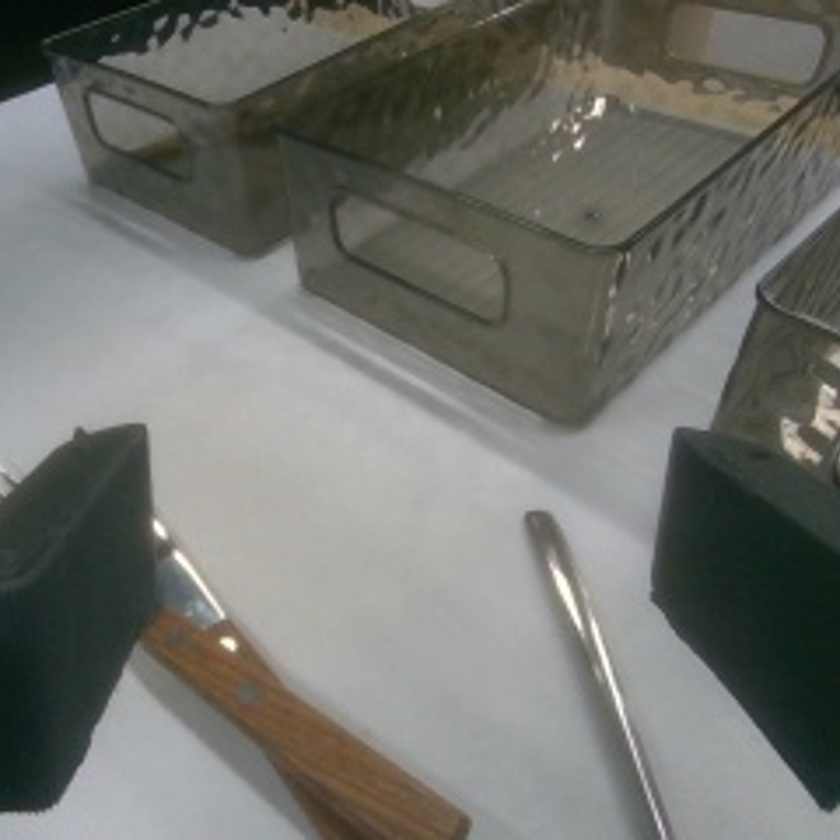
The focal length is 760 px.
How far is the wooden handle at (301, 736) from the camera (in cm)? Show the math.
Physical size ≈ 1.3 cm
Edge pixels: (282, 764), (317, 716)
Apparent size = √((317 − 282)² + (764 − 716)²) = 59 px
Depth = focal length × physical size ÷ apparent size = 760 × 1.3 ÷ 59 = 16.7 cm
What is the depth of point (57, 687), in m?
0.070
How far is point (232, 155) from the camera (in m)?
0.333
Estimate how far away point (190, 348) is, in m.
0.326
